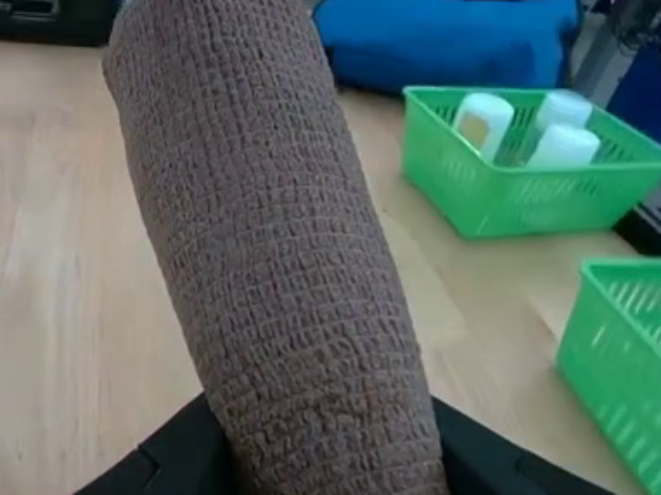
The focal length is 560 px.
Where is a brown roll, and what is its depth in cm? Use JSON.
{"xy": [277, 267], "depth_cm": 8.1}
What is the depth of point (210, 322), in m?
0.084
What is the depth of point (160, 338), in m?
0.258
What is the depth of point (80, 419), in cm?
22.0
